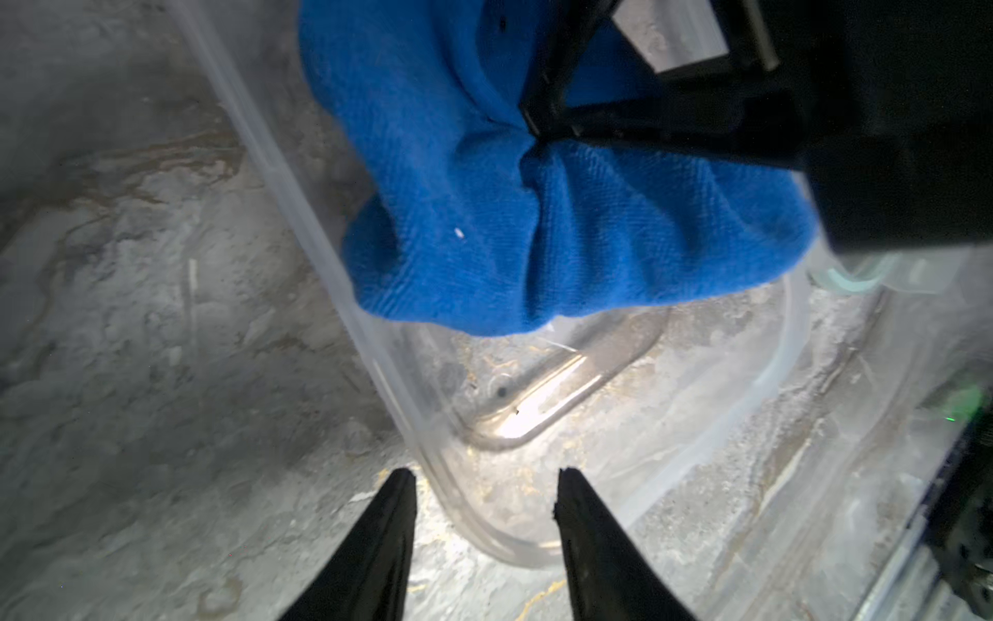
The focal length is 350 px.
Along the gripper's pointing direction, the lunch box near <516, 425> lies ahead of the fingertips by 5 cm.
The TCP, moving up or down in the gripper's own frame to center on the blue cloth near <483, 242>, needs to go 6 cm up.
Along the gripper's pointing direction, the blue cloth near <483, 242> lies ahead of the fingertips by 3 cm.
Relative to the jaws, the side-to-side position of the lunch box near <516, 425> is 1 cm to the right.
